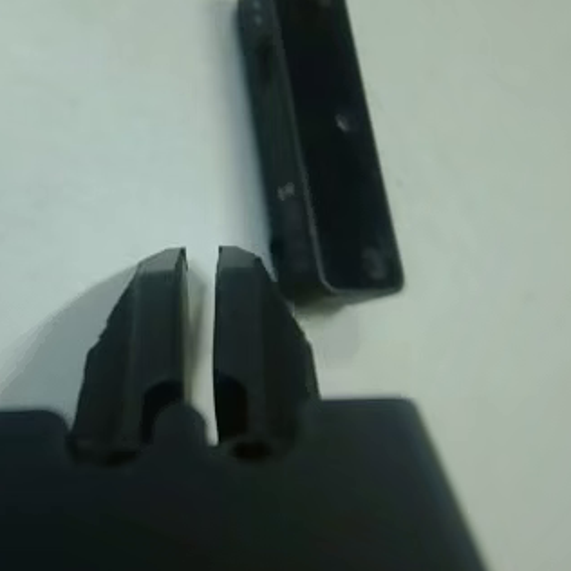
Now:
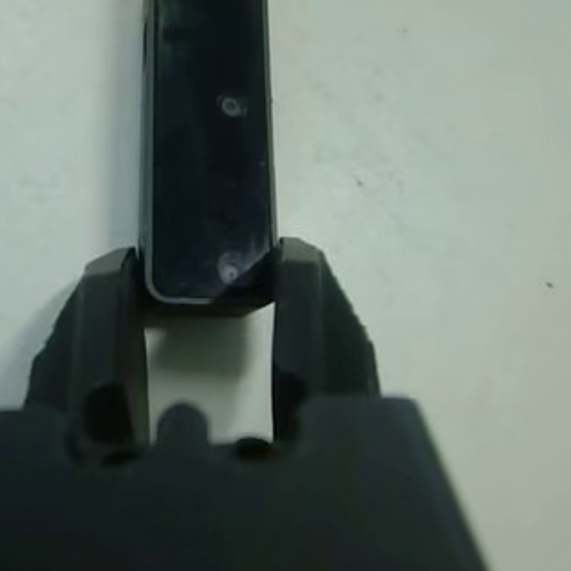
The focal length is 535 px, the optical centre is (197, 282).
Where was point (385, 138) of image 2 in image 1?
hidden
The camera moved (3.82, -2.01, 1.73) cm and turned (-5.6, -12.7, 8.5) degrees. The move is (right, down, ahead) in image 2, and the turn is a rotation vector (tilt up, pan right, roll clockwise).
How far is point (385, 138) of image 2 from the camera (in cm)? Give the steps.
Same point in image 1: hidden, so can't triangulate
Depth ≈ 16.1 cm
